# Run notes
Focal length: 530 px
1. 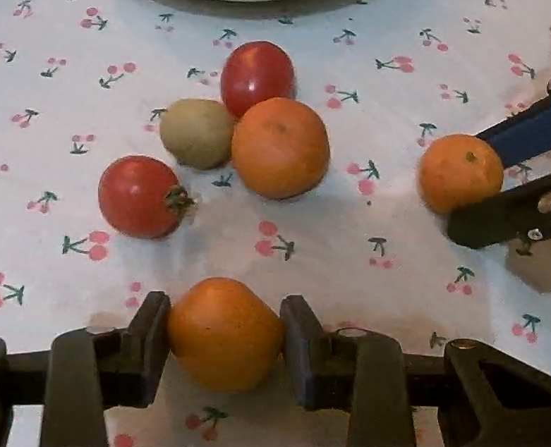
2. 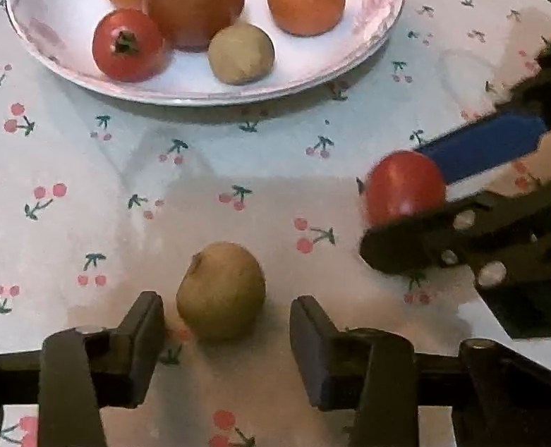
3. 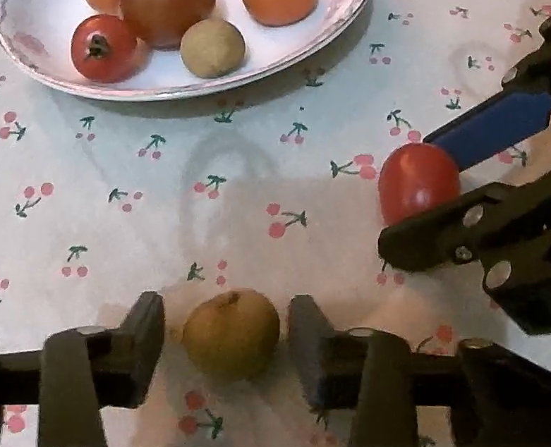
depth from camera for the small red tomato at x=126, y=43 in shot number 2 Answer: It's about 18.0 cm away.
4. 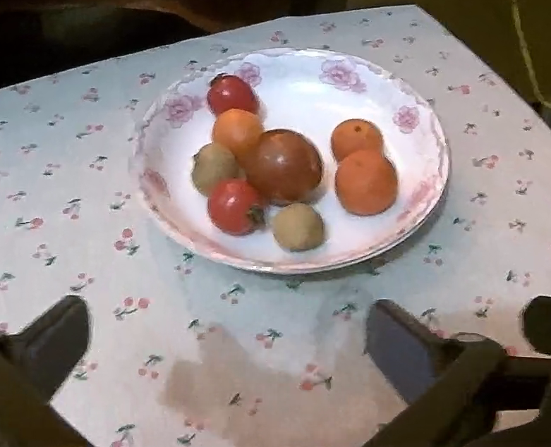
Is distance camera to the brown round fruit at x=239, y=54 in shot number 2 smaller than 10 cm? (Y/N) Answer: N
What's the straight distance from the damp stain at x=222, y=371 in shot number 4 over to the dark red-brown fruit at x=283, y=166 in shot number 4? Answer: ~10.8 cm
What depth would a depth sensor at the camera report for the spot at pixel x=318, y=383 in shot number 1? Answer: Roughly 10.5 cm.
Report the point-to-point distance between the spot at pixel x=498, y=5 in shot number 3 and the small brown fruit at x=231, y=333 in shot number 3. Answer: Best guess: 22.6 cm.
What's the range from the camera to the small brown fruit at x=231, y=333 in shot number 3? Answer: Depth: 14.1 cm.
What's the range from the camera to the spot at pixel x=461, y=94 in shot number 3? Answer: It's 21.8 cm away.
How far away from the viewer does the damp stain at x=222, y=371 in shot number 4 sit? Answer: The camera is 24.2 cm from the damp stain at x=222, y=371 in shot number 4.
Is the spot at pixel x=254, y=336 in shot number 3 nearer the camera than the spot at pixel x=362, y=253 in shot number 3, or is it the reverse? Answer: The spot at pixel x=254, y=336 in shot number 3.
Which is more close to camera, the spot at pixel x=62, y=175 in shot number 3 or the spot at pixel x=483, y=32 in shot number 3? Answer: the spot at pixel x=62, y=175 in shot number 3
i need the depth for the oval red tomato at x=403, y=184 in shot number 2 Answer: Looks like 17.0 cm.
